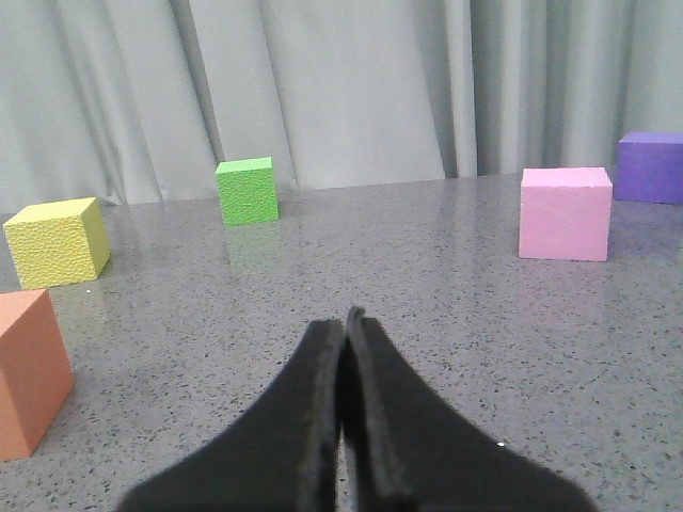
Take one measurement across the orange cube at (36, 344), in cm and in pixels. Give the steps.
True size ~ 7.8 cm
Opposite edges: (36, 290), (36, 446)
Size in the image = 446 - 290 = 156 px
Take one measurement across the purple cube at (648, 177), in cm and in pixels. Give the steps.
True size ~ 7.2 cm
Opposite edges: (648, 132), (648, 202)
Size in the image = 202 - 132 = 70 px
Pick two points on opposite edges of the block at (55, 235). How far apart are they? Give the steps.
True size ~ 7.5 cm
Opposite edges: (51, 203), (63, 283)
Size in the image = sqrt((63 - 51)**2 + (283 - 203)**2) = 81 px
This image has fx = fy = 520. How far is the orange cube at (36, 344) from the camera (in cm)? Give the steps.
Distance = focal length * true size / size in the image = 520 * 7.8 / 156 = 26.0 cm
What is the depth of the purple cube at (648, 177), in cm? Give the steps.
Distance = focal length * true size / size in the image = 520 * 7.2 / 70 = 53.5 cm
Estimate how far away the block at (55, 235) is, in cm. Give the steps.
Distance = focal length * true size / size in the image = 520 * 7.5 / 81 = 48.1 cm
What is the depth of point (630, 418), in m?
0.239
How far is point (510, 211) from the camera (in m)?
0.534
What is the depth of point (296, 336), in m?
0.334
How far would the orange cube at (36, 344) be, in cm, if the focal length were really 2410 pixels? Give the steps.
Distance = focal length * true size / size in the image = 2410 * 7.8 / 156 = 120.5 cm
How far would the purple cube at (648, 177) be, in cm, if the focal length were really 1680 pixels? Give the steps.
Distance = focal length * true size / size in the image = 1680 * 7.2 / 70 = 172.8 cm
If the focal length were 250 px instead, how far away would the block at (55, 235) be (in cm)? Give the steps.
Distance = focal length * true size / size in the image = 250 * 7.5 / 81 = 23.1 cm
